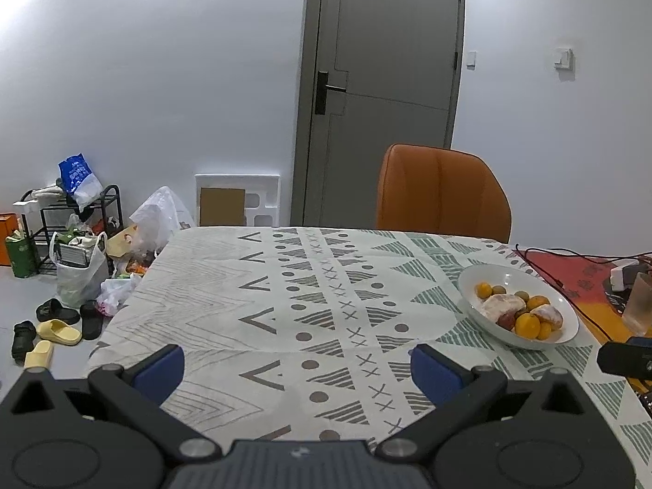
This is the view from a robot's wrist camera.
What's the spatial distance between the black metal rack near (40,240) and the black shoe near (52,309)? 0.640 m
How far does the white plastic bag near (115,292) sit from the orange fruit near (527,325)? 1.632 m
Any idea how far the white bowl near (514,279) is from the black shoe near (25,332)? 1.805 m
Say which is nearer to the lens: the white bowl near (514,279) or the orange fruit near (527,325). The orange fruit
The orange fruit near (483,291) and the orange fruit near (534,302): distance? 0.085 m
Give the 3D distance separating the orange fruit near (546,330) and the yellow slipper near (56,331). 1.753 m
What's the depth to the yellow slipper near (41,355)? 1.137 m
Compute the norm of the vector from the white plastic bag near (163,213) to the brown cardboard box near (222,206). 0.332 m
